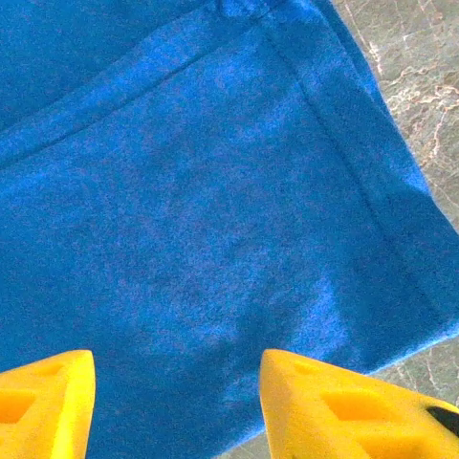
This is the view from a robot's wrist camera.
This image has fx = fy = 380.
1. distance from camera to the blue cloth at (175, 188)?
roughly 139 millimetres
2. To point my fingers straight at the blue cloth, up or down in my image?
up
